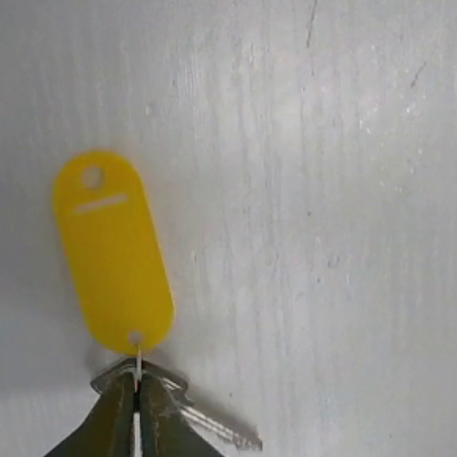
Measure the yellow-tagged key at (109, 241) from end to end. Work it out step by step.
Real span ≈ 5.0 cm
Endpoints: (87, 154), (138, 350)
Span in the image = √((138 - 87)² + (350 - 154)²) = 203 px
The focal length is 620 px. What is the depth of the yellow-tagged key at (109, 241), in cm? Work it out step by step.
Depth = focal length · real span / span in the image = 620 · 5.0 / 203 = 15.3 cm
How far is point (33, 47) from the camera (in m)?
0.132
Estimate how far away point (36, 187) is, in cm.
14.4
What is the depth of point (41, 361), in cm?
16.1
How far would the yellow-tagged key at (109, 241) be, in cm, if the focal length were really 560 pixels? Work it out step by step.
Depth = focal length · real span / span in the image = 560 · 5.0 / 203 = 13.8 cm
